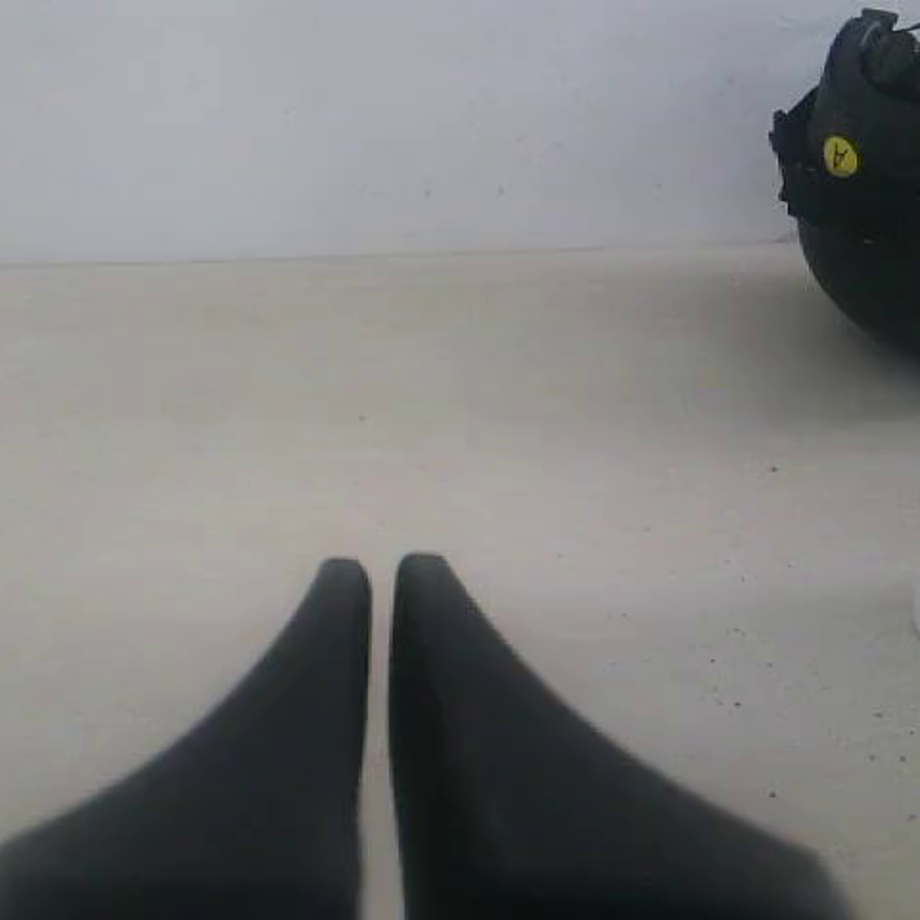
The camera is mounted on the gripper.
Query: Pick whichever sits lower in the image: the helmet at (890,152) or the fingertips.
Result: the fingertips
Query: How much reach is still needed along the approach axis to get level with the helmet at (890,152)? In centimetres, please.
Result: roughly 35.6 cm
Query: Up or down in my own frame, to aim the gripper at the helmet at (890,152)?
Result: up
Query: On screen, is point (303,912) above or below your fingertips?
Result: below
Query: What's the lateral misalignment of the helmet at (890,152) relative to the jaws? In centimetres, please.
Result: right: 23.2 cm
